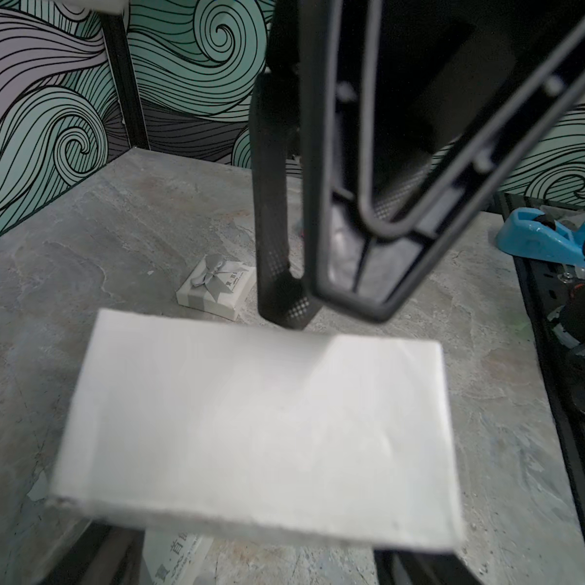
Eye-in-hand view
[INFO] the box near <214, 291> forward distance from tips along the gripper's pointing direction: 28.4 cm
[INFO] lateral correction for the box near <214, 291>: left
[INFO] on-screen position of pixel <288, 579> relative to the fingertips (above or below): below
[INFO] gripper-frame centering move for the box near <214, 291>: left: 5.2 cm, then down: 7.9 cm
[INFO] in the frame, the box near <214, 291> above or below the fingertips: above
